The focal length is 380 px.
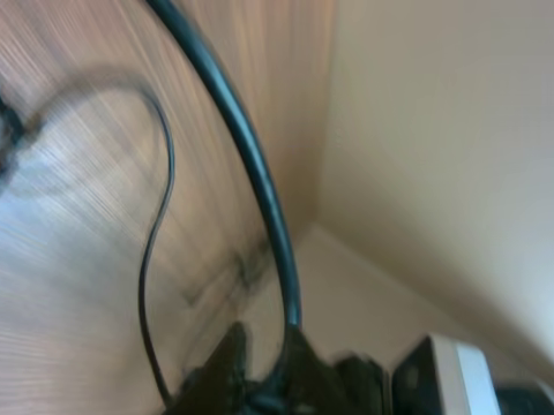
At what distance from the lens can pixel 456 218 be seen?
26.45 inches

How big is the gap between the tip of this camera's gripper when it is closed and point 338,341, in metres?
0.949

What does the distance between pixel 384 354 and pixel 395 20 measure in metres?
0.789

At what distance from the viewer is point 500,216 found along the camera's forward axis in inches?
23.49

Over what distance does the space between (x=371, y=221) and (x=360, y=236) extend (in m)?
0.110

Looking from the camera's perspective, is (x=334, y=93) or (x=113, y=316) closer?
(x=113, y=316)

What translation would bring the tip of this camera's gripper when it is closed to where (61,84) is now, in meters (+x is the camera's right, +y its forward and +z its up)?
(-0.140, 0.149, 0.116)

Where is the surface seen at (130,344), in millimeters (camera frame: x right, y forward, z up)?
(-220, 557, -206)

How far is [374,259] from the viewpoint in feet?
3.383

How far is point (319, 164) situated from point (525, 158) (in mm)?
423

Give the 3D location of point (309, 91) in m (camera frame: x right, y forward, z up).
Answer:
(0.051, 0.580, 0.179)

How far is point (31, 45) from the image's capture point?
0.215m

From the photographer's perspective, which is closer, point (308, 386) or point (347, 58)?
point (308, 386)

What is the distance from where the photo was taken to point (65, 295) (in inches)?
14.46

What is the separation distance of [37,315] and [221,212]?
10.79 inches

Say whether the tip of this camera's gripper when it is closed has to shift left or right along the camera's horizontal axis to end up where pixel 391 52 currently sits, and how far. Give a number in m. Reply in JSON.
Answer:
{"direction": "right", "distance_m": 0.154}

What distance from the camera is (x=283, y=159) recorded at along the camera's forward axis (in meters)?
0.649

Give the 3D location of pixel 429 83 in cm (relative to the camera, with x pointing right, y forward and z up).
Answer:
(20.1, 49.3, 16.3)

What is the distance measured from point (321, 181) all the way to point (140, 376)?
0.560m

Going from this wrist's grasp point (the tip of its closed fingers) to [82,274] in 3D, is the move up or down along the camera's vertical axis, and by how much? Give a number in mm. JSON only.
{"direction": "down", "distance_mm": 34}

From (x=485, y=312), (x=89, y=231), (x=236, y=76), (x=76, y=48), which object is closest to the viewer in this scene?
(x=76, y=48)

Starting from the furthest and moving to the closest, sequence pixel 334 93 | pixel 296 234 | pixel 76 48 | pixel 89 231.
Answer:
1. pixel 296 234
2. pixel 334 93
3. pixel 89 231
4. pixel 76 48

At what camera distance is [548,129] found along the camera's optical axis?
0.436m

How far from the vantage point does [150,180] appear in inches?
14.92

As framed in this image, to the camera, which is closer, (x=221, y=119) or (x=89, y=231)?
(x=89, y=231)

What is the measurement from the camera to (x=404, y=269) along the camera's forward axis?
3.141ft

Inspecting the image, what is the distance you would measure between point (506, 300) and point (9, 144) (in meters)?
0.867
